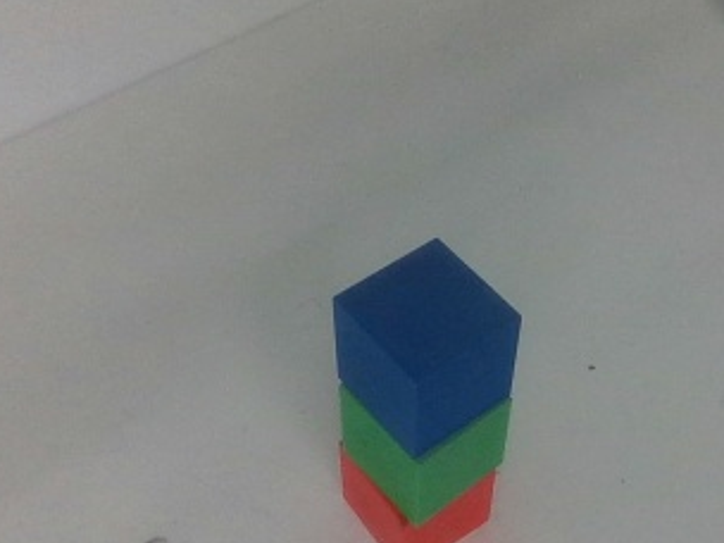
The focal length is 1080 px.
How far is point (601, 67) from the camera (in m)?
0.70
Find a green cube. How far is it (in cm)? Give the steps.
Position in the image: (422, 484)
Edge pixels: (347, 453), (497, 466)
Span in pixels = √((497 − 347)² + (466 − 453)²) = 151 px
Physical span ≈ 6.4 cm
Distance = focal length × physical span / span in pixels = 1080 × 6.4 / 151 = 45.8 cm
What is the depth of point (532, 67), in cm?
70.2
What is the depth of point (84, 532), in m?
0.50
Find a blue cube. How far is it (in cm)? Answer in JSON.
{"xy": [427, 327], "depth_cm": 38.8}
